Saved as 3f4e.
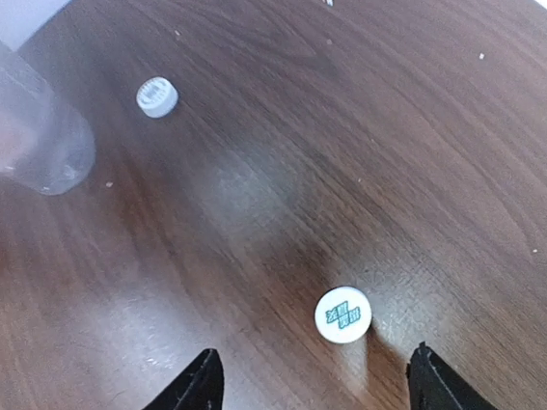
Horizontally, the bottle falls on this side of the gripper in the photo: left
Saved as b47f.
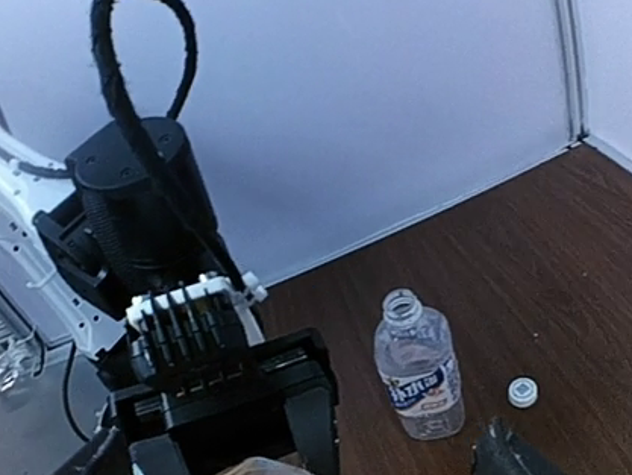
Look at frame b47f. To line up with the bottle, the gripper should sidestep right.
